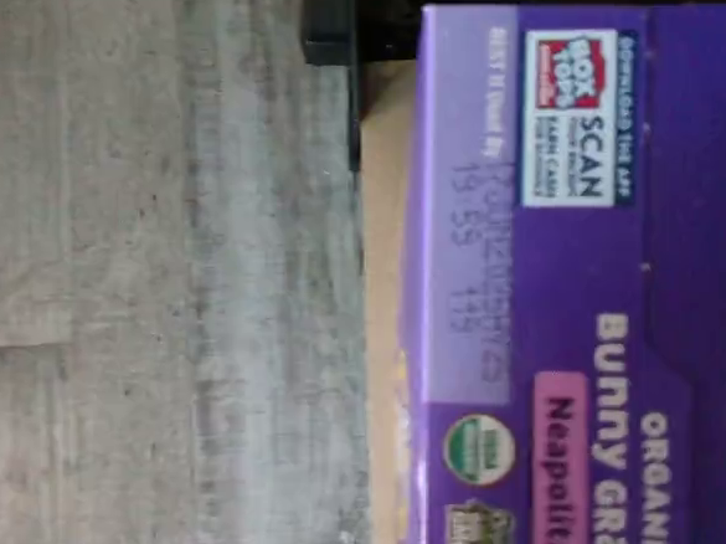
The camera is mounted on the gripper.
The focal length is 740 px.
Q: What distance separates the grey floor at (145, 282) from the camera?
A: 37.7 cm
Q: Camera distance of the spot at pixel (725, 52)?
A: 10.6 cm
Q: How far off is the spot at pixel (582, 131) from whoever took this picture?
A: 10.5 cm
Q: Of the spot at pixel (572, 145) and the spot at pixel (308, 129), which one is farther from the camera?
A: The spot at pixel (308, 129)
